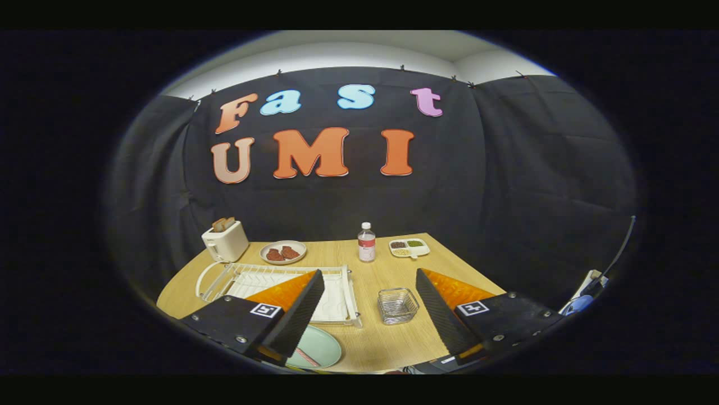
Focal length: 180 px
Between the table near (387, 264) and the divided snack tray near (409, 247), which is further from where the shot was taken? divided snack tray
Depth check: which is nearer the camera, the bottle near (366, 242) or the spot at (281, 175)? bottle near (366, 242)
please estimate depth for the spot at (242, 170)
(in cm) 73.4
